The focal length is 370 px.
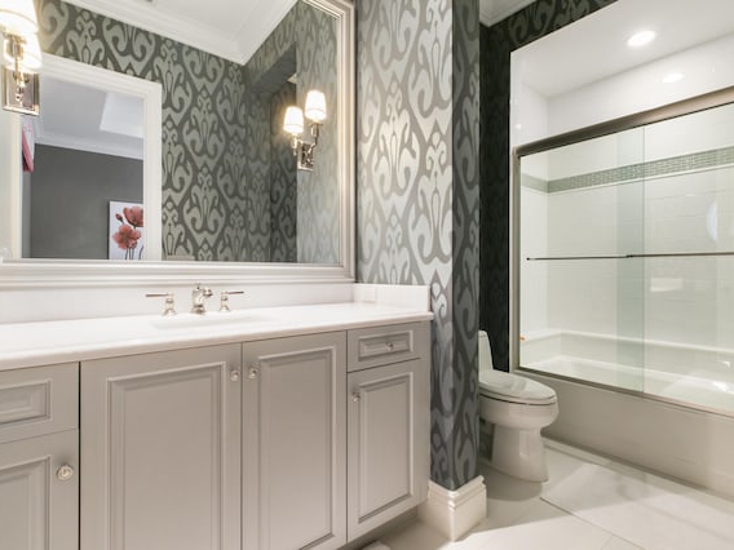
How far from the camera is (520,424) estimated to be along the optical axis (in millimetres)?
1788

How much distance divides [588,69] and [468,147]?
5.97 feet

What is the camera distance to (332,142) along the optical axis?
189 cm

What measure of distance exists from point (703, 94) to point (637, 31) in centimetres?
53

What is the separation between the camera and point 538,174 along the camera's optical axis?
278 cm

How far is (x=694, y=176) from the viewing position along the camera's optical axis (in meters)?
2.43

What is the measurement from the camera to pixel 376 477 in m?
1.32

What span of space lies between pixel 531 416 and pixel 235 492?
1378 millimetres

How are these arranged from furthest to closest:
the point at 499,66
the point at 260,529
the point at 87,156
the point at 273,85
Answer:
the point at 499,66 > the point at 273,85 > the point at 87,156 > the point at 260,529

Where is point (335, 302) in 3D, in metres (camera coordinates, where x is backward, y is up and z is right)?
(-1.85, -0.14, -0.16)

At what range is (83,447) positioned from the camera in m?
0.80

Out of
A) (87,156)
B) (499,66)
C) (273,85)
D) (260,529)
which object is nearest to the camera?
(260,529)

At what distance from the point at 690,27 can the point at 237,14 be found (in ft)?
8.20

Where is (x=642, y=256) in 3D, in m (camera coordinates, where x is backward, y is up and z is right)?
(-2.55, 0.13, 1.89)

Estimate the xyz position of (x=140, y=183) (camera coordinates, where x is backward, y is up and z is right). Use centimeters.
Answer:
(-139, 34, -85)

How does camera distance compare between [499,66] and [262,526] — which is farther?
[499,66]

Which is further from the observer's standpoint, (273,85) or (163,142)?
(273,85)

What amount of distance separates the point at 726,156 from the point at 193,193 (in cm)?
306

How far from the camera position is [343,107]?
6.19ft

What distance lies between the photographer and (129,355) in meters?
0.85

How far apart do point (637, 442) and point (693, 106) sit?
1.96m

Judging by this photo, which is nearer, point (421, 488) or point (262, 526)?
point (262, 526)

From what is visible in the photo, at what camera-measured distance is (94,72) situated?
1308mm
